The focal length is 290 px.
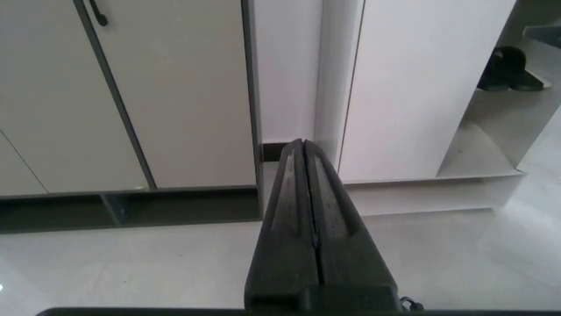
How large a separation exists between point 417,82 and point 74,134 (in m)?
0.671

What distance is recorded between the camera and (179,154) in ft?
1.996

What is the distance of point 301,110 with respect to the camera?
85.4cm

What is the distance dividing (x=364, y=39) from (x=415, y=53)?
99 millimetres

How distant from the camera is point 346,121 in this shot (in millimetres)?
587

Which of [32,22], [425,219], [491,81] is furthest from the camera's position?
[425,219]

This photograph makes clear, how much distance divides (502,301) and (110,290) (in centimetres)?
84.6

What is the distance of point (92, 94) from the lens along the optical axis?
1.696ft

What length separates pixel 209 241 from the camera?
71.9 cm

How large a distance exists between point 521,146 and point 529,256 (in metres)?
0.267

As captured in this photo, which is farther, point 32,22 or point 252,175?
point 252,175

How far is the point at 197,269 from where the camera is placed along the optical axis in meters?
0.665

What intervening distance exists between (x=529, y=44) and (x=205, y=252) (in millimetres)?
916

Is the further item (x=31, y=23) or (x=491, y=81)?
(x=491, y=81)

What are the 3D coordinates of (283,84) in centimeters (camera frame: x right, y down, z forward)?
(1.1, -21.6, 80.2)

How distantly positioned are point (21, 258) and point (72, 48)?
0.548m

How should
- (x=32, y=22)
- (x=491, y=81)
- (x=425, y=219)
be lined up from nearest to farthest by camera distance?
1. (x=32, y=22)
2. (x=491, y=81)
3. (x=425, y=219)

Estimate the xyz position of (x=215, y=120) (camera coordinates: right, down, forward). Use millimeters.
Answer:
(-127, -82, 567)

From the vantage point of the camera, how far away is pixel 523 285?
640 mm

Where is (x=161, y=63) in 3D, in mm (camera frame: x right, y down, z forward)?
(-202, -169, 492)

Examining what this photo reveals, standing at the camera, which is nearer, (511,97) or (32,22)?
(32,22)

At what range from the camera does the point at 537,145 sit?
0.656m

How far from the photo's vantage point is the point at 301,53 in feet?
2.457
